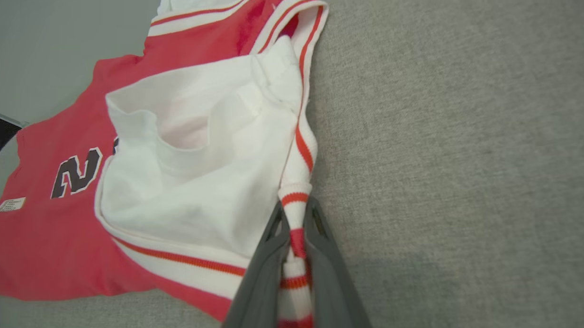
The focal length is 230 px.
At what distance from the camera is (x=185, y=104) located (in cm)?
14.1

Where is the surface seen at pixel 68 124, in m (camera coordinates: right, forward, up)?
(-0.220, 0.227, 0.039)

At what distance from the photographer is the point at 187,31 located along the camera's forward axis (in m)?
0.201

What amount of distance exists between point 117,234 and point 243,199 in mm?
68

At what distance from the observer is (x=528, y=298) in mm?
70

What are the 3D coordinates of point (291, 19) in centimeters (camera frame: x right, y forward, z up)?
(-0.1, 16.0, 9.5)

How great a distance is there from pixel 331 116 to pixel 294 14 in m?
0.078

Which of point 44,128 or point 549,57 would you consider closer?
point 549,57

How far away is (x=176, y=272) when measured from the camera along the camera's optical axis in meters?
0.095

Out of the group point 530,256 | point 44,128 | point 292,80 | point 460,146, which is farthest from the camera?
point 44,128

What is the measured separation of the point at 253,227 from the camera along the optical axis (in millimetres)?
94

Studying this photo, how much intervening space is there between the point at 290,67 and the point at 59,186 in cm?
21.7

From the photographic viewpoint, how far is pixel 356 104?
12.5 cm

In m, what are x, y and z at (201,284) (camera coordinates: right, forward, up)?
(-0.037, 0.090, -0.049)

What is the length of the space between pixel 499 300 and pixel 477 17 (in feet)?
0.434

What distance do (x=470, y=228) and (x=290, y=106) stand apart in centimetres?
9.1

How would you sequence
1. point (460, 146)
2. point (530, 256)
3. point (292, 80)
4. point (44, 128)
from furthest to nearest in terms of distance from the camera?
1. point (44, 128)
2. point (292, 80)
3. point (460, 146)
4. point (530, 256)

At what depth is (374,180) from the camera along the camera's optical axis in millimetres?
105

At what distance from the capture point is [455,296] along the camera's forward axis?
0.254 feet

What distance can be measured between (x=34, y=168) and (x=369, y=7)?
1.080 feet

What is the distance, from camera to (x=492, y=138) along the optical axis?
94 mm

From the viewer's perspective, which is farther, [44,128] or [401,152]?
[44,128]

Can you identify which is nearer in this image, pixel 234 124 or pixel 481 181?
pixel 481 181
